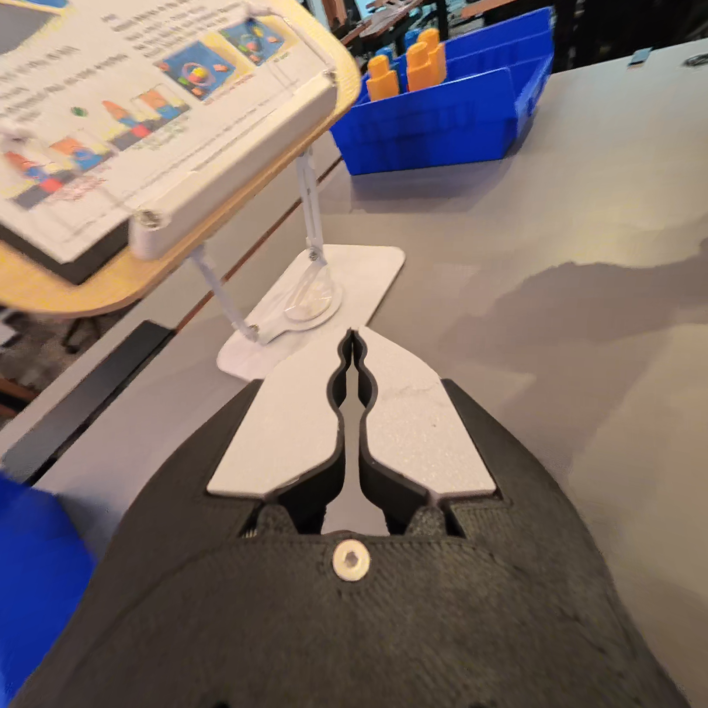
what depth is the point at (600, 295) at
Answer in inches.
9.7 in
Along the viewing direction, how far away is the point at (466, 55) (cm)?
48.9 cm
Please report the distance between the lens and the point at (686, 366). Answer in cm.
19.5 cm
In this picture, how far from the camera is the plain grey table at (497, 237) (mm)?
328 mm
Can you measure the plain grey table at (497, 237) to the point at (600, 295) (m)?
0.124 m
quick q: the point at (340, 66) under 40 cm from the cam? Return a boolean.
true
